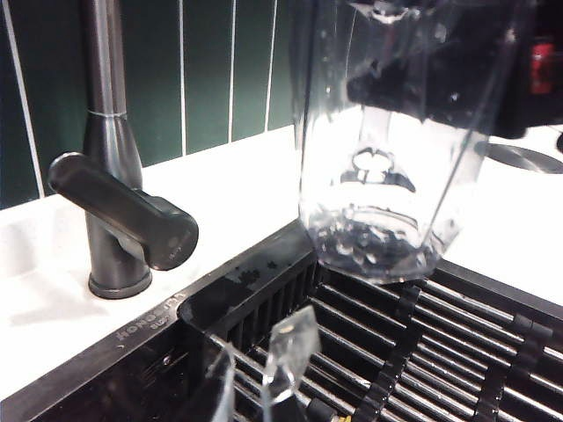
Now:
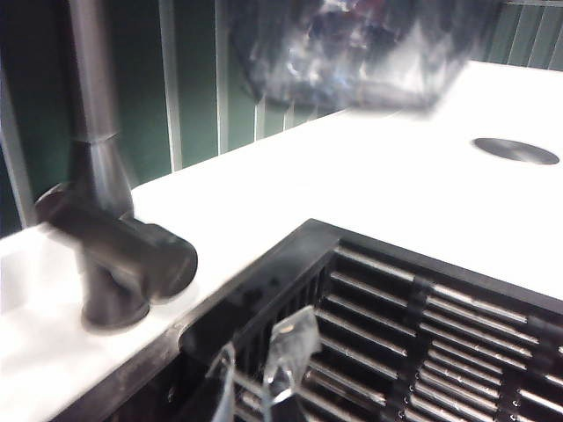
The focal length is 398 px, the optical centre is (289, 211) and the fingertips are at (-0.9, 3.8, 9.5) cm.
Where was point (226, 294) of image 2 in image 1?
[225, 271]
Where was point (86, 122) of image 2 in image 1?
[102, 98]
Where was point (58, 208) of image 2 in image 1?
[73, 172]
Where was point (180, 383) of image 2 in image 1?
[176, 348]
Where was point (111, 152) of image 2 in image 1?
[124, 127]
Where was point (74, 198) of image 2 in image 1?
[87, 162]
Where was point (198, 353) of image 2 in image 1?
[195, 321]
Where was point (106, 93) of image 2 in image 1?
[122, 73]
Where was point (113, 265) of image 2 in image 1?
[119, 231]
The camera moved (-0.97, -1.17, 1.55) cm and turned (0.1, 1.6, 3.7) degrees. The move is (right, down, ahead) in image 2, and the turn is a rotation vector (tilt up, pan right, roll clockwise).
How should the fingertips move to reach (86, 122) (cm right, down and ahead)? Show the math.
In image 1: (102, 98)
Lens distortion: small, but the shift is too small to rely on once the turn is undone
Depth by eye ≈ 23.9 cm
Right of the camera = (x − centre x) × depth ÷ focal length = (86 − 289) × 23.9 ÷ 398 = -12.2 cm
Down from the camera = (y − centre y) × depth ÷ focal length = (122 − 211) × 23.9 ÷ 398 = -5.3 cm
Offset = (right, down, depth) − fingertips = (-12.2, -5.3, 23.9) − (-0.9, 3.8, 9.5) = (-11.3, -9.1, 14.4) cm
Between the fingers? no
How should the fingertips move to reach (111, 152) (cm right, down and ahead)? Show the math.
In image 1: (124, 127)
Lens distortion: small
Corrected for the turn = (124, 127) rotated by (-0.1, -1.6, -3.7) degrees = (106, 138)
Parallax in y = 138 − 152 = -14 px
Pixels from centre = 138 − 211 = -73 px
Depth = (focal length × move down − pixels from centre × move ahead) ÷ parallax = (398 × (-1.17) − (-73) × 1.55) ÷ (-14) = (-465.66 − (-113.15)) ÷ (-14) = -352.51 ÷ (-14) = 25.2 cm
Right of the camera = (x − centre x) × depth ÷ focal length = (111 − 289) × 25.2 ÷ 398 = -11.3 cm
Down from the camera = (y − centre y) × depth ÷ focal length = (152 − 211) × 25.2 ÷ 398 = -3.7 cm
Offset = (right, down, depth) − fingertips = (-11.3, -3.7, 25.2) − (-0.9, 3.8, 9.5) = (-10.4, -7.5, 15.7) cm
Between the fingers? no
